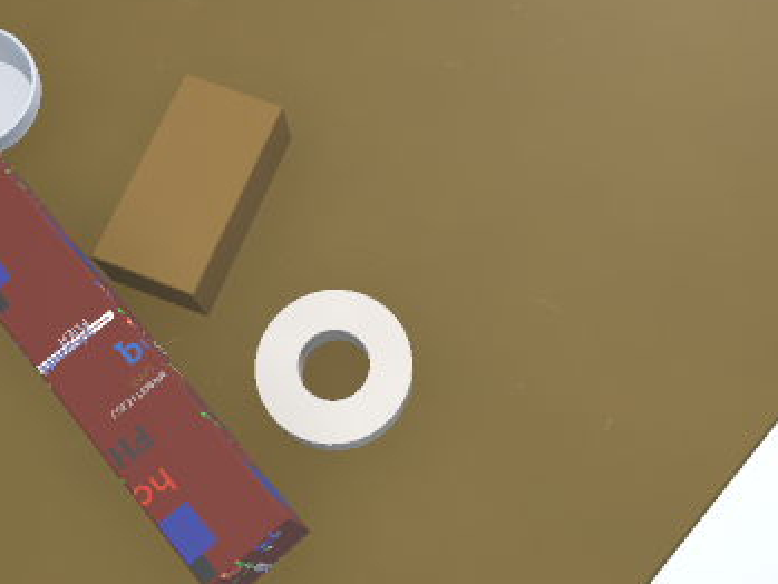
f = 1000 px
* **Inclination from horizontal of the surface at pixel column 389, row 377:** 0°
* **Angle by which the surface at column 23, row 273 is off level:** 0°
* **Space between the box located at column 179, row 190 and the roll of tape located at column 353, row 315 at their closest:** 3.2 cm
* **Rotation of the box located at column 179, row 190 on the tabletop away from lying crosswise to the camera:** 69°
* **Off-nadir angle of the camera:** 17°
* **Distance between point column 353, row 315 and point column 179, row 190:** 9.7 cm
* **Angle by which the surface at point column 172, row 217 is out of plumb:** 90°
